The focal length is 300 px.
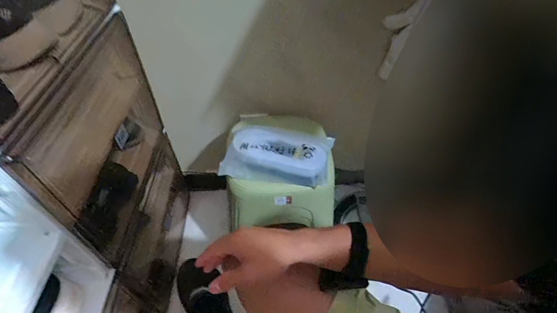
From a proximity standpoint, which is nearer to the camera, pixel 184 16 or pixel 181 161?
pixel 184 16

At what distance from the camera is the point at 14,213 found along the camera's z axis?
0.433 meters

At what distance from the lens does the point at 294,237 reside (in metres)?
0.401

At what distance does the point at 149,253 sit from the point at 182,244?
0.491 ft

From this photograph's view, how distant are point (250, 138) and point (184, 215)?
485mm

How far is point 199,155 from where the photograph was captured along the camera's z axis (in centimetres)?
105.3

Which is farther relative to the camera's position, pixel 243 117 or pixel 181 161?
pixel 181 161

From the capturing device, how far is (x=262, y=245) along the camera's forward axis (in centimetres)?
40.4

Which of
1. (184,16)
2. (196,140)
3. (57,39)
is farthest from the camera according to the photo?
(196,140)

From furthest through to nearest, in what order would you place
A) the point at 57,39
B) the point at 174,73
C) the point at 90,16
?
the point at 174,73
the point at 90,16
the point at 57,39

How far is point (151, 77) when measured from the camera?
2.842 ft

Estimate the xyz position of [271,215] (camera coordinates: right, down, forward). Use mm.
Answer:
(-17, 146, 746)

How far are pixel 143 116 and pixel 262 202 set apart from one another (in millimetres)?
427

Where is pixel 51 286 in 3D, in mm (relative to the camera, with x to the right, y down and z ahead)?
(-393, 226, 523)

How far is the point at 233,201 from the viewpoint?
719 mm

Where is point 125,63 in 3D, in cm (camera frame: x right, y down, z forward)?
(-36.0, -21.9, 70.9)

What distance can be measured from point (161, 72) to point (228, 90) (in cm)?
19.7

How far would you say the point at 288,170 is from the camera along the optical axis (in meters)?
0.682

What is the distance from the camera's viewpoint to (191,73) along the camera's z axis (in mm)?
826

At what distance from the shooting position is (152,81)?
0.871m

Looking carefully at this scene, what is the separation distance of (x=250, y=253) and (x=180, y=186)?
0.709 metres

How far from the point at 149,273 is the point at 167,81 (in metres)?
0.539
